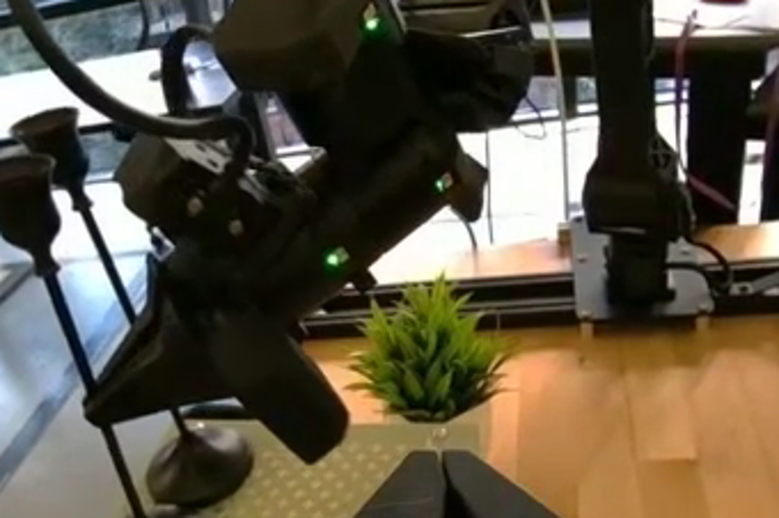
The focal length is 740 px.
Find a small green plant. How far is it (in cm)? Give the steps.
Position in the image: (429, 367)
Edge pixels: (364, 324), (501, 376)
Apparent span = √((501 - 364)² + (376 - 324)²) = 147 px
True span ≈ 11.3 cm
Distance = focal length · true span / apparent span = 740 · 11.3 / 147 = 56.9 cm
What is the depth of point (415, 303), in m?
0.583
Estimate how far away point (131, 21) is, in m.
3.552
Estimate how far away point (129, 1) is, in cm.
350.2
